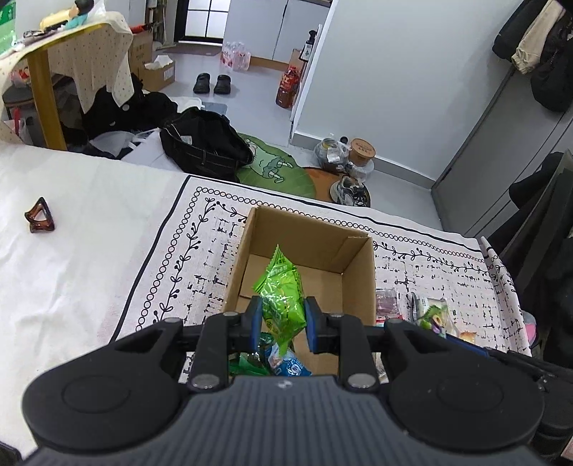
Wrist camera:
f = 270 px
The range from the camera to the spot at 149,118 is 1.067 m.
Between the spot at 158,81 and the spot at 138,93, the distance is 0.477 m.
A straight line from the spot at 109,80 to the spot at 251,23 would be 1.696 m long.
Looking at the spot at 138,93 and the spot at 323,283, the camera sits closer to the spot at 323,283.
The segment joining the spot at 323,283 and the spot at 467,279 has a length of 0.315 m.
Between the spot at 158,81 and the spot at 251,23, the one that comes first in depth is the spot at 158,81.
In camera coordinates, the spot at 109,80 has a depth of 0.640 m.
